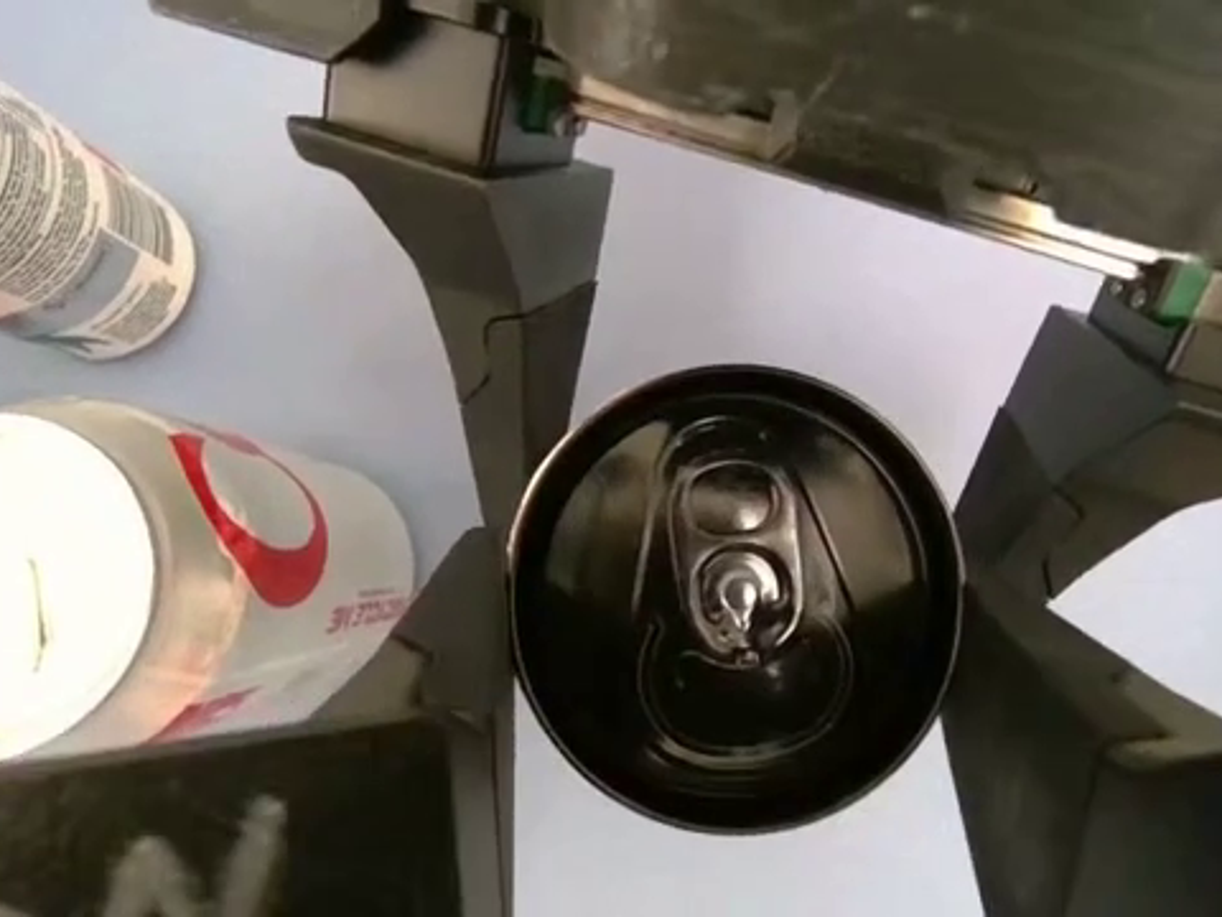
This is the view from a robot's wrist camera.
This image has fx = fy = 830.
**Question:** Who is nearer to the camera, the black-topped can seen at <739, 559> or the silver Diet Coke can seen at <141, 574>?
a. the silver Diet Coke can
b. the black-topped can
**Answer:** b.

